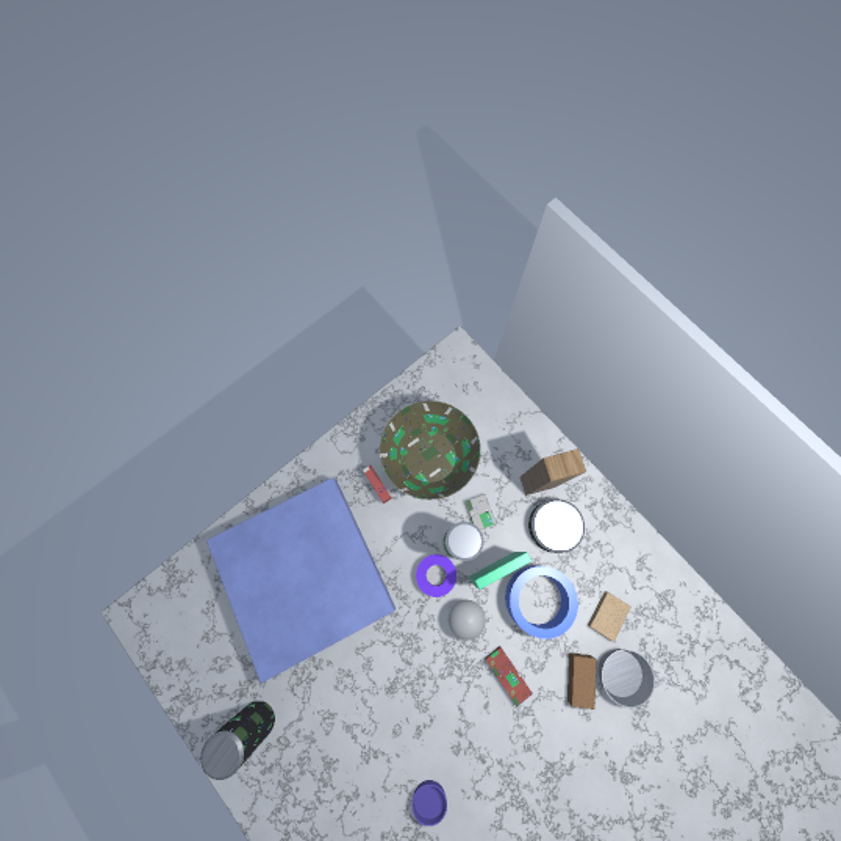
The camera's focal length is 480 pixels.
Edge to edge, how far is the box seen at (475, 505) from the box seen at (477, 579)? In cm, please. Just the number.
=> 5
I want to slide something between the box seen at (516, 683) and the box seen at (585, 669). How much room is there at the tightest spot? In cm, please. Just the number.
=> 5
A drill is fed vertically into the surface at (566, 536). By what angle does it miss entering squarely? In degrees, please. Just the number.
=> 0
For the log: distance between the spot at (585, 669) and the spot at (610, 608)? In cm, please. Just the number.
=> 10
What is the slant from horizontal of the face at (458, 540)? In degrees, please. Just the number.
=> 1
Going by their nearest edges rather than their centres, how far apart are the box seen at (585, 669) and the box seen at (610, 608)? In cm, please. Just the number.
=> 4
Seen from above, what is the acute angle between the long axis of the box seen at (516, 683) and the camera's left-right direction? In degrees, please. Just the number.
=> 55
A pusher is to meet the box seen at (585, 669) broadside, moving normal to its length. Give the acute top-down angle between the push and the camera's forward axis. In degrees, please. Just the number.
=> 83
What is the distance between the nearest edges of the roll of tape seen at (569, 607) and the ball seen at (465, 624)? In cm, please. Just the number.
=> 4
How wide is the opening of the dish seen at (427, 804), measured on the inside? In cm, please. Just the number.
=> 5
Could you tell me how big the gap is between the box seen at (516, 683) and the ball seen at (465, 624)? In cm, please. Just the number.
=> 4
